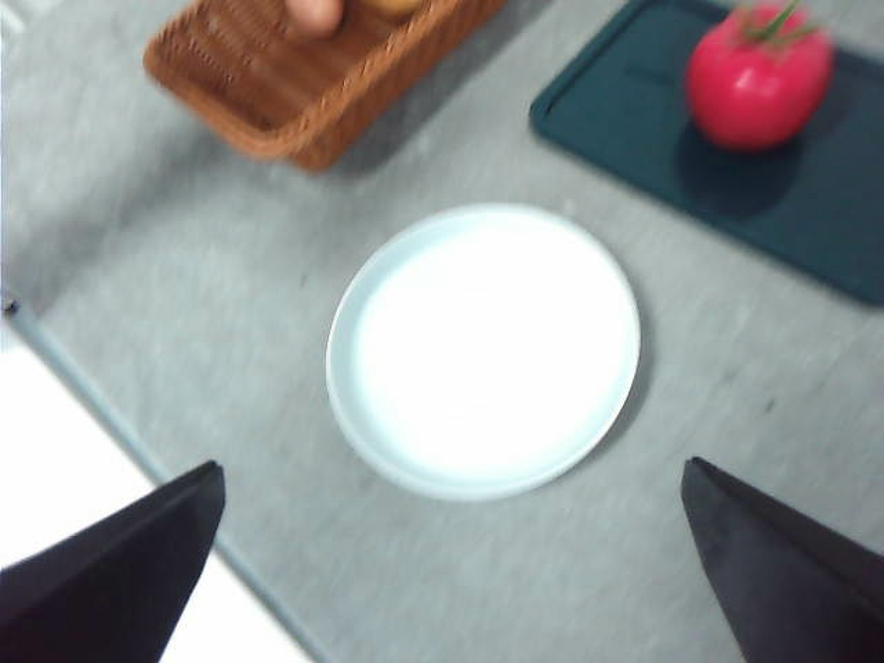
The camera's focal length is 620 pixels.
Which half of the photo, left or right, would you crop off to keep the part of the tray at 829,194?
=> Left.
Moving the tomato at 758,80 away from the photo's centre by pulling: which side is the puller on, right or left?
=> Right.
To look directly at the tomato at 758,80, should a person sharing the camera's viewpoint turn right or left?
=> Right.
